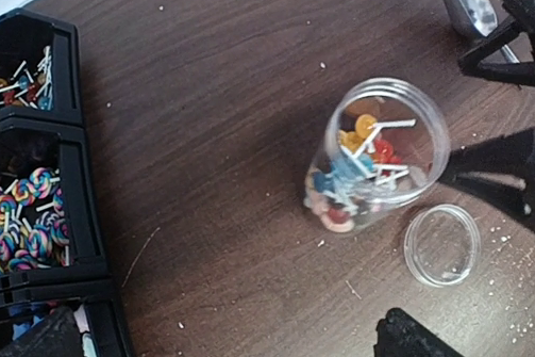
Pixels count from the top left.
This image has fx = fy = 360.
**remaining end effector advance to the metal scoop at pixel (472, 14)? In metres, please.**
approximately 0.271 metres

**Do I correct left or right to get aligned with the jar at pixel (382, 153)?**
right

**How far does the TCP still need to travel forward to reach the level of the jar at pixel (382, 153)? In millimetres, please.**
approximately 108 millimetres

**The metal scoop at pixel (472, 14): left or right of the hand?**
right

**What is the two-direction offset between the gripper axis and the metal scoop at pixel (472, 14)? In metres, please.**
right: 0.259 metres, then up: 0.092 metres

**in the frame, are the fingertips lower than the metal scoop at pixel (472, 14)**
yes

